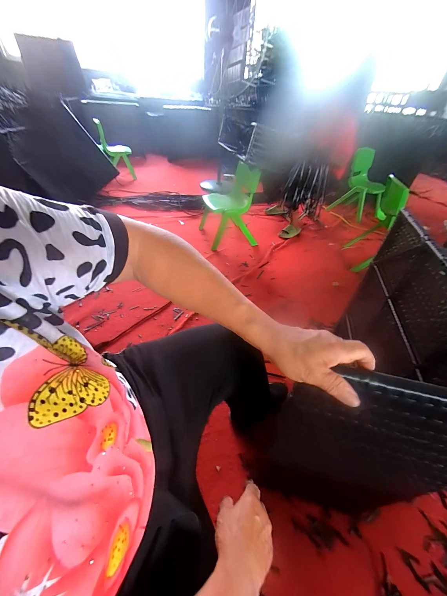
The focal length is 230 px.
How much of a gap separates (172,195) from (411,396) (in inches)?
105.83

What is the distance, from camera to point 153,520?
275 mm

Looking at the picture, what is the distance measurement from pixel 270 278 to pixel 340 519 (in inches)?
44.03

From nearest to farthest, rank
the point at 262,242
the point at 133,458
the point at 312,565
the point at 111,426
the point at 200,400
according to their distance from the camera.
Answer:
1. the point at 111,426
2. the point at 133,458
3. the point at 200,400
4. the point at 312,565
5. the point at 262,242

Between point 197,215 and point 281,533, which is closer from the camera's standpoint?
point 281,533

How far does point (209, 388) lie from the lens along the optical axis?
0.432 m

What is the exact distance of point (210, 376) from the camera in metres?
0.448

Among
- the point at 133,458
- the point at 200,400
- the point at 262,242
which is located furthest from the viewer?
the point at 262,242

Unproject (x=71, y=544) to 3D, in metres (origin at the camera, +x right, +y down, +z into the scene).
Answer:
(-0.107, 0.174, 0.165)

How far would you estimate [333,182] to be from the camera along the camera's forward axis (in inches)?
72.06

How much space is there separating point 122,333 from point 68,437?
0.956 m

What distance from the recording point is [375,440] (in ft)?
1.104

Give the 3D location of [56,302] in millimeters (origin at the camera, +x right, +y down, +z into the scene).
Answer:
(-163, 4, 227)

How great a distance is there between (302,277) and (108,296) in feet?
3.696

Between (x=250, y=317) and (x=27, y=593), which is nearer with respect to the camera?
(x=27, y=593)

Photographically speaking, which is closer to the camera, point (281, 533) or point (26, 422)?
point (26, 422)

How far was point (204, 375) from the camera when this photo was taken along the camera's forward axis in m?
0.447

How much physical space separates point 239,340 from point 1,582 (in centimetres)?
39.7

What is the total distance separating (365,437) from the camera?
0.335m

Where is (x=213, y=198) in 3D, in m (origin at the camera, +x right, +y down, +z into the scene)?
(-0.074, -0.735, 1.714)

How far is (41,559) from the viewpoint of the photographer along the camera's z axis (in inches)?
5.83

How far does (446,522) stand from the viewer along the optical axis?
0.639m

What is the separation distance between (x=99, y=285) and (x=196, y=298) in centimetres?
10.5
